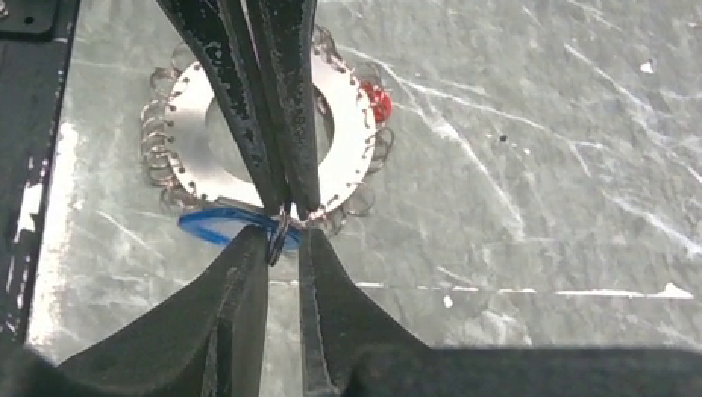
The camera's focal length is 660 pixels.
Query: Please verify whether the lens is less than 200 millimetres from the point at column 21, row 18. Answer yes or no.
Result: no
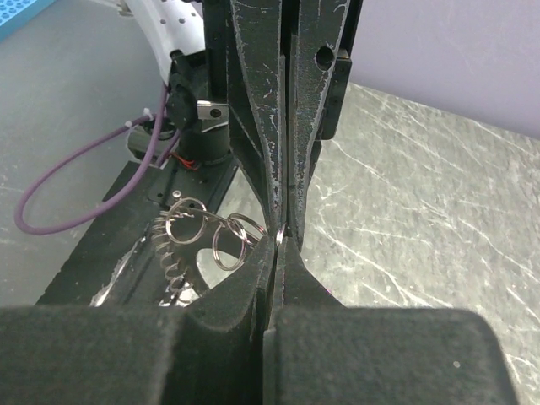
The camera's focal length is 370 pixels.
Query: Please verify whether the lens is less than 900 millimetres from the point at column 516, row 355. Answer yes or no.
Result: yes
